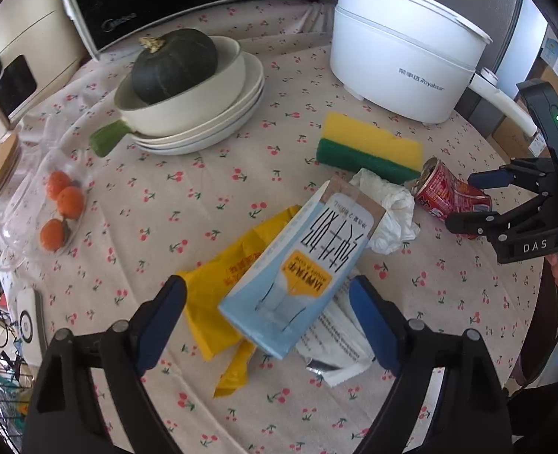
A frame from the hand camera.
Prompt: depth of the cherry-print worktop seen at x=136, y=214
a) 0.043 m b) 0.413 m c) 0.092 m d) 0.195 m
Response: d

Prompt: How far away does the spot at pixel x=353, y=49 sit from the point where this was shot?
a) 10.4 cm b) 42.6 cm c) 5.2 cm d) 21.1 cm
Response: d

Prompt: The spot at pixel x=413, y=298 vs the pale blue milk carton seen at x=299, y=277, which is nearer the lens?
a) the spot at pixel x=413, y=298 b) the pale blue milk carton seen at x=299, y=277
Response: b

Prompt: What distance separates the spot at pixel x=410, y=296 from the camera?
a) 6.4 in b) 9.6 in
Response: a

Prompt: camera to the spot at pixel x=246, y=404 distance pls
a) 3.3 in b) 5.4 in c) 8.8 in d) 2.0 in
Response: b

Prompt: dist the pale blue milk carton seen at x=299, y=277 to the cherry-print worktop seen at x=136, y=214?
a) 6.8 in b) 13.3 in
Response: a

